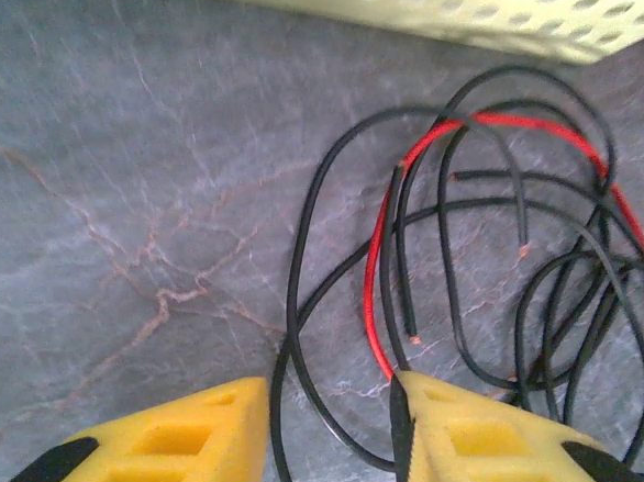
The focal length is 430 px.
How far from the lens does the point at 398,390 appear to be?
8.3cm

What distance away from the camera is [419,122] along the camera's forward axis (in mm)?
166

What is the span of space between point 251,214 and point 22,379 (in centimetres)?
7.9

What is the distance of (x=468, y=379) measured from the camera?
16.0cm

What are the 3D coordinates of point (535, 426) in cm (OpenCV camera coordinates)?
(3.3, 2.9, 6.7)

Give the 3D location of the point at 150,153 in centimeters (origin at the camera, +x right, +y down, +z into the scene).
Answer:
(-5.4, -2.8, 13.5)

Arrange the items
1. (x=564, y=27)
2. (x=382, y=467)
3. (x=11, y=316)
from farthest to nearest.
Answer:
(x=564, y=27)
(x=382, y=467)
(x=11, y=316)

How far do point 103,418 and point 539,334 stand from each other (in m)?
0.16

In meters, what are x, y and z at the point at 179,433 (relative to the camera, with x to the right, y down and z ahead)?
(-0.024, 0.032, 0.073)

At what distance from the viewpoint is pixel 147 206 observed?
5.25 inches

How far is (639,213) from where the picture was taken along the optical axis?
0.20m

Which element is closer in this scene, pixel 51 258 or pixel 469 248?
pixel 51 258

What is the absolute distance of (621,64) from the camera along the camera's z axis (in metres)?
0.20

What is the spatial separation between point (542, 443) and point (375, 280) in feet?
0.31

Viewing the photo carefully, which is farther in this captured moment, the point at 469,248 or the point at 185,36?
the point at 469,248

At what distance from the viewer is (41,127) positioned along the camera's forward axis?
0.417 feet

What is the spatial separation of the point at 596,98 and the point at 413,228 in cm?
11.7

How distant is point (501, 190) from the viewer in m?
0.17

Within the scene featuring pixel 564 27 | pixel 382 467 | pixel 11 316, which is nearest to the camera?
pixel 11 316

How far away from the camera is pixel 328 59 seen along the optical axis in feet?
0.52

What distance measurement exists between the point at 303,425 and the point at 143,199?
0.289 feet

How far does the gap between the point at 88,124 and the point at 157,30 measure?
0.04 meters

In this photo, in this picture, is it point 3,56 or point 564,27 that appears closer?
point 3,56
